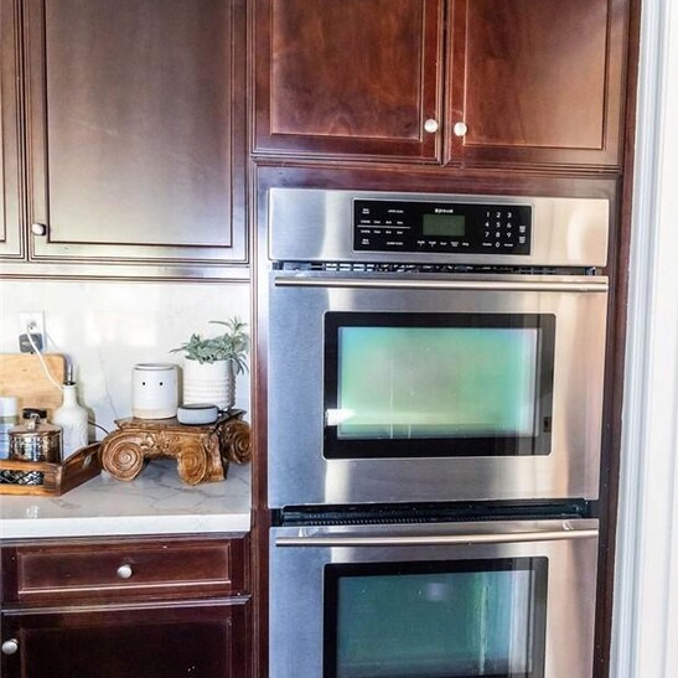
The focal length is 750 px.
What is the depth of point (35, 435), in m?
1.842
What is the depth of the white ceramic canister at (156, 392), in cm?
205.9
